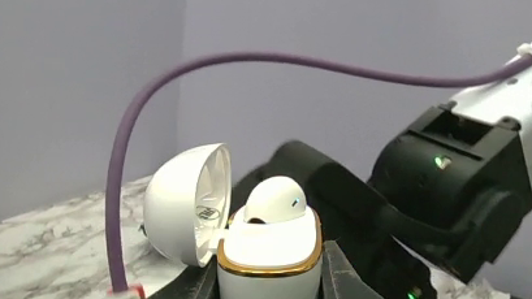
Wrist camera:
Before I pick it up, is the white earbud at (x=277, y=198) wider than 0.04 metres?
no

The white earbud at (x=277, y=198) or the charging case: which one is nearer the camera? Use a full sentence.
Comparing the white earbud at (x=277, y=198) with the charging case, the nearer to the camera is the charging case.

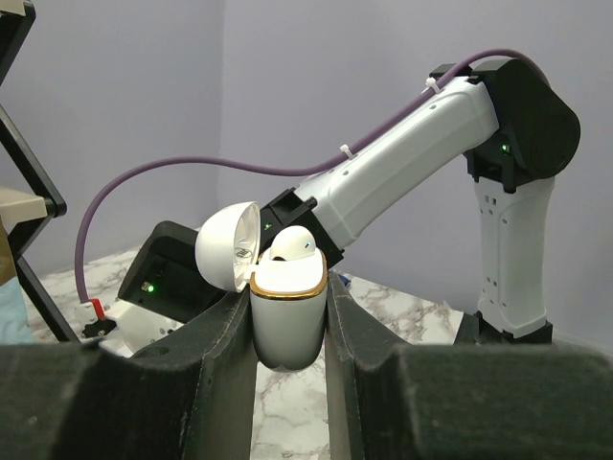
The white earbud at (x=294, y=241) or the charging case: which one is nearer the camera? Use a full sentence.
Comparing the white earbud at (x=294, y=241) with the charging case, the nearer to the camera is the charging case.

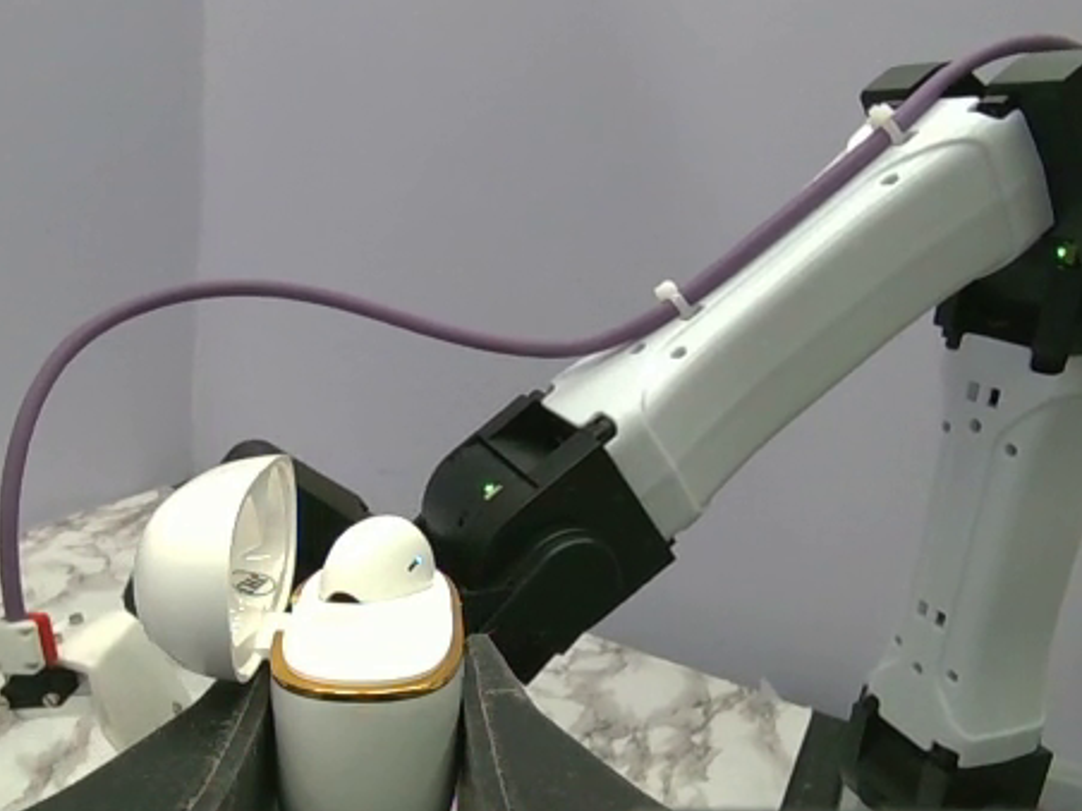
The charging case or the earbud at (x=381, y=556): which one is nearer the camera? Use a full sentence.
Comparing the charging case with the earbud at (x=381, y=556), the nearer to the camera is the charging case.

